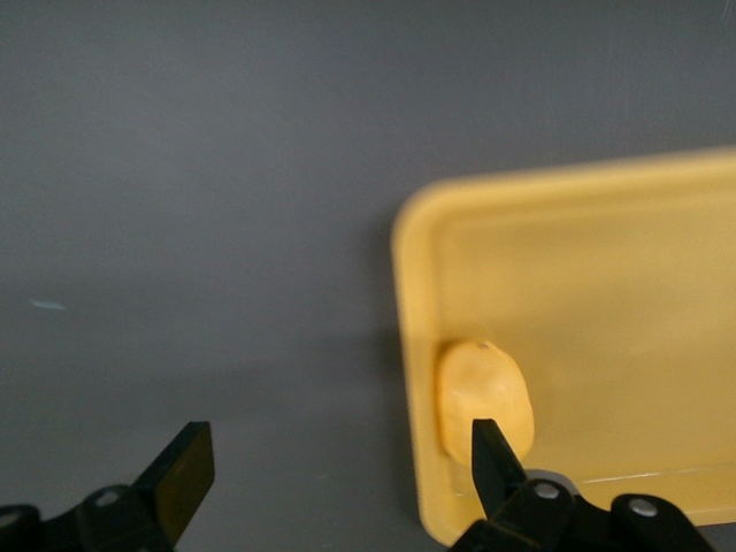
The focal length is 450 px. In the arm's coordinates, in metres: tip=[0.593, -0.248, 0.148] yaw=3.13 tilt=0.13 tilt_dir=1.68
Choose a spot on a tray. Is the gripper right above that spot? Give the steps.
Tray: at (598, 266)
Going straight down, the gripper lands at: (353, 323)
Error right in the image ~ 0.168 m
Error up in the image ~ 0.038 m
Image right, in the arm's axes = (cos(yaw), sin(yaw)) = (cos(3.13), sin(3.13)) = (-1.000, 0.012)
Image up, in the arm's axes = (-sin(yaw), cos(yaw)) = (-0.012, -1.000)
Move = error right * image right + error up * image up = 0.168 * (-1.000, 0.012) + 0.038 * (-0.012, -1.000) = (-0.168, -0.036) m
New position = tip + move = (0.593, -0.248) + (-0.168, -0.036) = (0.425, -0.284) m
Length of the move = sqrt((-0.168)**2 + (-0.036)**2) = 0.172 m
Lined up (within 0.02 m)? 0.172 >= 0.02, so no
